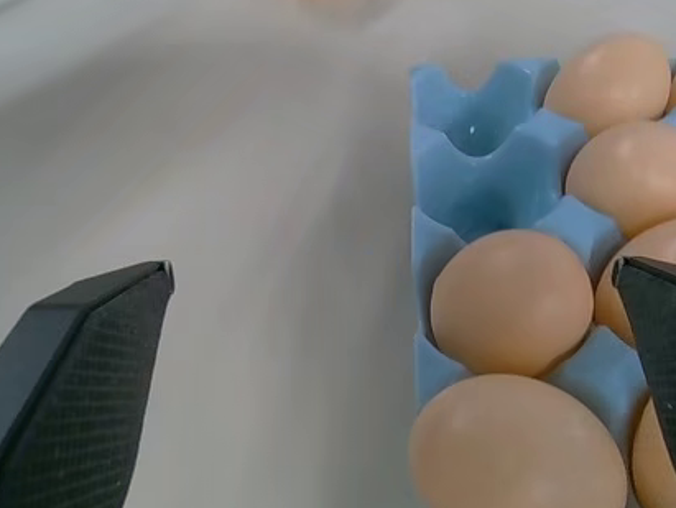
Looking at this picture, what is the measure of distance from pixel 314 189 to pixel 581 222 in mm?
106

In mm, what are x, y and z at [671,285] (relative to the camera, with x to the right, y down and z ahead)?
(45, 4, 86)

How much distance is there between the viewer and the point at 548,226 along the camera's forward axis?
180mm

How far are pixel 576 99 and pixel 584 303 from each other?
3.69 inches

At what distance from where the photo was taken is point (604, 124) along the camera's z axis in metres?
0.214

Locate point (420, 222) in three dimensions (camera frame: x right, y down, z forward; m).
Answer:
(0.023, -0.009, 0.179)

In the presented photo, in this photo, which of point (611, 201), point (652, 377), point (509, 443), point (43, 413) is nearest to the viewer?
point (43, 413)

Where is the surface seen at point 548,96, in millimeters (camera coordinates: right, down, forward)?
(76, -57, 229)

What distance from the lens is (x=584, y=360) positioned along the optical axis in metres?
0.149

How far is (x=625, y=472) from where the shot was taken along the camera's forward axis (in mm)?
133

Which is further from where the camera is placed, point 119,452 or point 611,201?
point 611,201

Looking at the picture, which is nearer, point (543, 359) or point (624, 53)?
point (543, 359)

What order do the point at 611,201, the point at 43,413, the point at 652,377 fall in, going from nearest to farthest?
the point at 43,413, the point at 652,377, the point at 611,201

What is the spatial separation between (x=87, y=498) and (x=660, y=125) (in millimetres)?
184

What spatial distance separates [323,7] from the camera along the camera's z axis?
341 mm

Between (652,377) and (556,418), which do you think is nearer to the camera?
(652,377)

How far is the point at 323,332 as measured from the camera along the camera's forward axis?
209mm

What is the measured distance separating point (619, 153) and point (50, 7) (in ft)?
1.038

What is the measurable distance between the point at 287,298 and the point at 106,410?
141 mm

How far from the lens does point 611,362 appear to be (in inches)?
5.81

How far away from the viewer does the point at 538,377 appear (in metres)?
0.154

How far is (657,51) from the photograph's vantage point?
21.8cm
